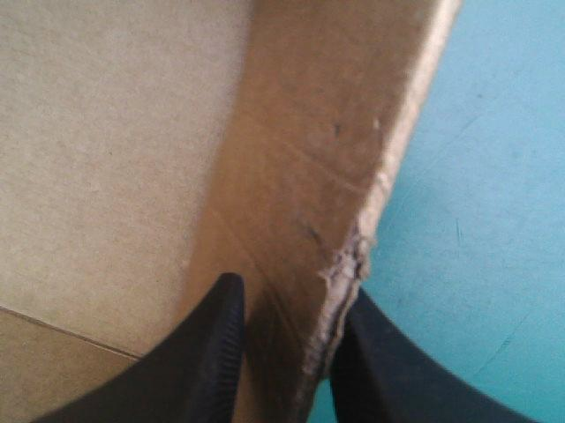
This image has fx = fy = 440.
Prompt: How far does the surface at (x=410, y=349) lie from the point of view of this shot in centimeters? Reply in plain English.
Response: About 8.3 centimetres from the camera.

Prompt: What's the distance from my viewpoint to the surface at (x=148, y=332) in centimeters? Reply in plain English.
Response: It's roughly 20.3 centimetres from the lens.

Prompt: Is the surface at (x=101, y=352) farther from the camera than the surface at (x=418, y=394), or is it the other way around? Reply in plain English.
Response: The surface at (x=101, y=352), it's more distant.

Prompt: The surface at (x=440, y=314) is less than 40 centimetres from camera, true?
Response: Yes

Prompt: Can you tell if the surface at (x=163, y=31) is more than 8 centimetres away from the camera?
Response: Yes

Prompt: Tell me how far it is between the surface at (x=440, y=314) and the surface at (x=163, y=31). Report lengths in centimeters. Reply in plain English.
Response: Close to 16.7 centimetres.

